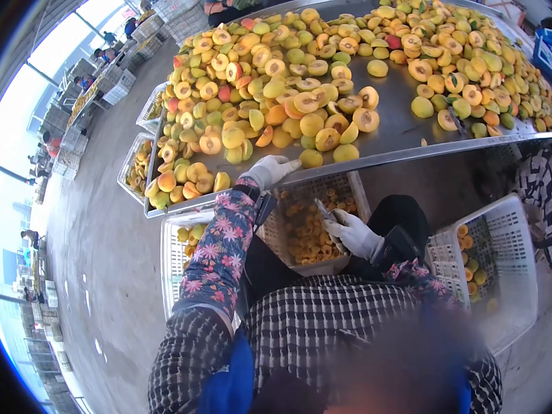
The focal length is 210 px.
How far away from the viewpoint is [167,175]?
580mm

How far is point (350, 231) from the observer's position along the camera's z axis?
37.8cm

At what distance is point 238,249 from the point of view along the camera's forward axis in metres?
0.37

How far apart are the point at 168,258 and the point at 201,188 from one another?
1.410 ft

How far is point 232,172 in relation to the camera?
62.6cm

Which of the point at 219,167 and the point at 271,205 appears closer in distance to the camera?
the point at 271,205

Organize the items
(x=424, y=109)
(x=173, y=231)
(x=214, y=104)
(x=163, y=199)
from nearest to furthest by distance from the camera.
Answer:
(x=424, y=109) → (x=163, y=199) → (x=214, y=104) → (x=173, y=231)

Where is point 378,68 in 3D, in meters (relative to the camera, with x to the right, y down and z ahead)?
(0.300, -0.423, 0.487)

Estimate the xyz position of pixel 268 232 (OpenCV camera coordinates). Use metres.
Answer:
(-0.025, 0.088, 0.749)

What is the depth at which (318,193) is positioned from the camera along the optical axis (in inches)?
35.50

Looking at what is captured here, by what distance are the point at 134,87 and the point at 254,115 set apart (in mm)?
2851

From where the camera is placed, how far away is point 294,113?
491 mm

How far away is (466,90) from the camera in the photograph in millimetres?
346

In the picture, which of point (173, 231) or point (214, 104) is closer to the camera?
point (214, 104)

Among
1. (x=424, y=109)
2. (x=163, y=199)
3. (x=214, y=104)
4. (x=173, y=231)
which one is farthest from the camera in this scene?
(x=173, y=231)

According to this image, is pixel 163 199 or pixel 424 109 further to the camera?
pixel 163 199

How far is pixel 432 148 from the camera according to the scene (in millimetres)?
370

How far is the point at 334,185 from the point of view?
2.885 feet

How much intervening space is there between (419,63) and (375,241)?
56.2 cm

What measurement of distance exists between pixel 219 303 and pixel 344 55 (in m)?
0.77

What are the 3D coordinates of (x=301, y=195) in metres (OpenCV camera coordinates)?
(0.110, -0.048, 0.923)

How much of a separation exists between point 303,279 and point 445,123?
0.55 meters

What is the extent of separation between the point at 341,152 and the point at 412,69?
0.38m
